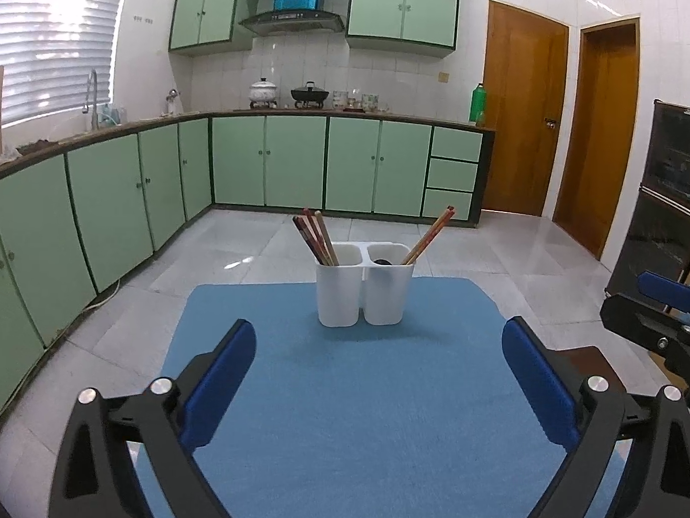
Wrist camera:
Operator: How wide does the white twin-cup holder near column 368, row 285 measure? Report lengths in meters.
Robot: 0.139 meters
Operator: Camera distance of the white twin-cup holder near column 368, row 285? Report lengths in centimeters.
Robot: 46.0 centimeters
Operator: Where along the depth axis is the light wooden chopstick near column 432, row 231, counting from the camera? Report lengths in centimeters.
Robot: 43.8 centimeters
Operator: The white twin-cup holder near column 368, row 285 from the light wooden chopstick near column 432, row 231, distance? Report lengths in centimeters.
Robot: 12.6 centimeters
